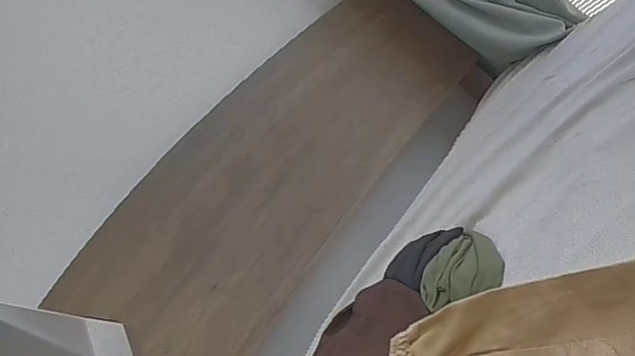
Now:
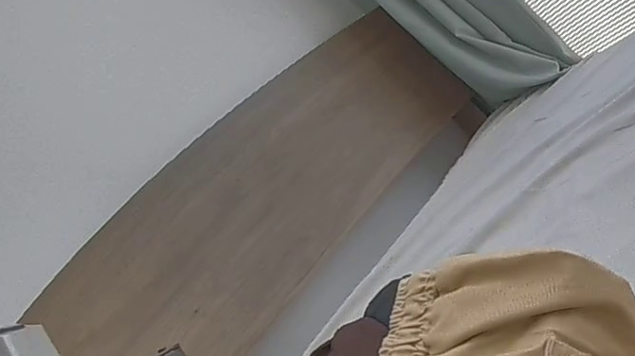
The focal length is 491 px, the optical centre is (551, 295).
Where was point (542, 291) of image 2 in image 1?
moved
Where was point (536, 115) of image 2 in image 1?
[546, 73]
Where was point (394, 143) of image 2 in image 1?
[402, 110]
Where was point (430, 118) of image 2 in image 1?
[437, 84]
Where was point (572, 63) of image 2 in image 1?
[578, 22]
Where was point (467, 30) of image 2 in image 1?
out of view
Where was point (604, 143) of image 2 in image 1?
[617, 94]
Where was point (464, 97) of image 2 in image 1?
[470, 62]
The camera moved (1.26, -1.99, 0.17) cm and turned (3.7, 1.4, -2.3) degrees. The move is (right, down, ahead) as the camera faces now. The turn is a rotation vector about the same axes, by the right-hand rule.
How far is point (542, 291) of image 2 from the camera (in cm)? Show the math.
Match in image 1: it moved, so can't triangulate
Estimated depth: about 19.7 cm
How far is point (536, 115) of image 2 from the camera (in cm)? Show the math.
Match in image 1: (546, 73)
Lens distortion: too large to triangulate
Estimated depth: about 105.3 cm
